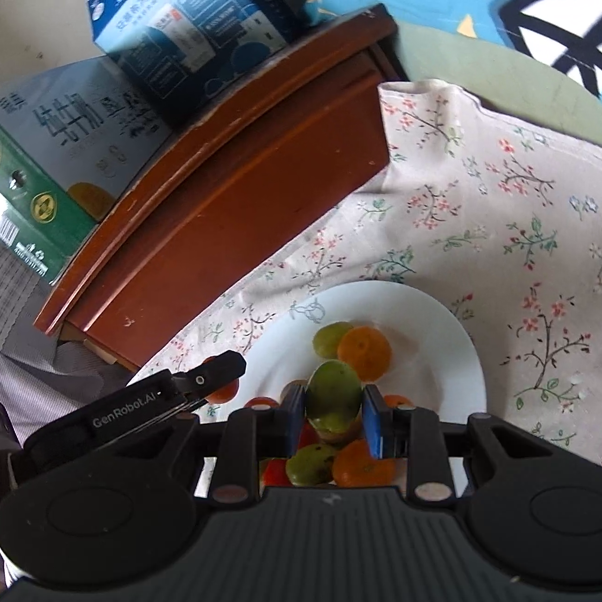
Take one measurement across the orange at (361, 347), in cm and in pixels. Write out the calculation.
Real span ~ 3.4 cm
Endpoints: (346, 333), (387, 370)
Apparent span = sqrt((387 - 346)**2 + (370 - 333)**2) = 55 px
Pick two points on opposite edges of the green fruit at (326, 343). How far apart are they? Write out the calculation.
Real span ~ 2.7 cm
Endpoints: (320, 356), (338, 322)
Apparent span = sqrt((338 - 320)**2 + (356 - 322)**2) = 38 px
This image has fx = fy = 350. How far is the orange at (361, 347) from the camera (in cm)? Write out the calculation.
Distance = focal length * real span / apparent span = 350 * 3.4 / 55 = 21.6 cm
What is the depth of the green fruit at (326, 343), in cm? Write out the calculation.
Distance = focal length * real span / apparent span = 350 * 2.7 / 38 = 24.9 cm
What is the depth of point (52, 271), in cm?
27.0
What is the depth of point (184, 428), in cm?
8.2
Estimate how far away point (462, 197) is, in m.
0.26
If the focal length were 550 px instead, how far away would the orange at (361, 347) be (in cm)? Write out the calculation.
Distance = focal length * real span / apparent span = 550 * 3.4 / 55 = 34.0 cm
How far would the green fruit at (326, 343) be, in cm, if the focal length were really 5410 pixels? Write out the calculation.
Distance = focal length * real span / apparent span = 5410 * 2.7 / 38 = 384.4 cm
